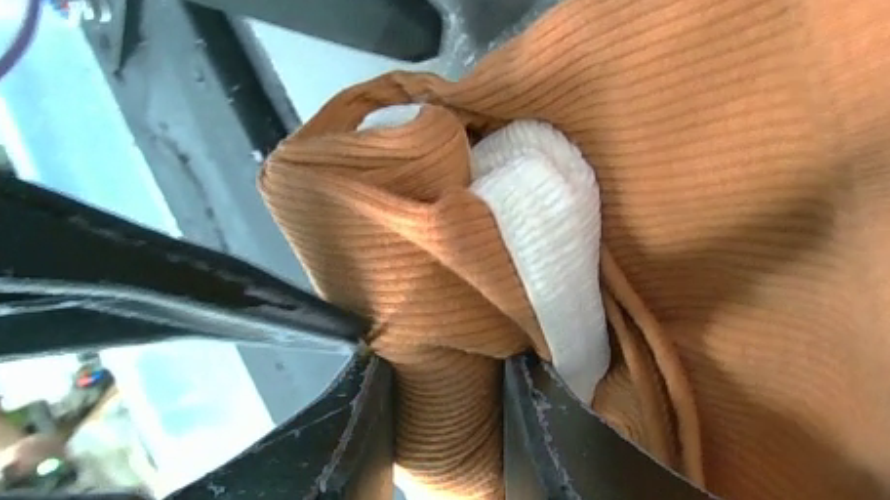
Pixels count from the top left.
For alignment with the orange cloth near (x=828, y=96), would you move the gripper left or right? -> Right
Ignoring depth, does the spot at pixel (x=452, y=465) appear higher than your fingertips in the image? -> No
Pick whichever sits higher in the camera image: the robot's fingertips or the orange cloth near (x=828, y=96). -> The orange cloth near (x=828, y=96)
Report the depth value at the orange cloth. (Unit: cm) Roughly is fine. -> 8 cm
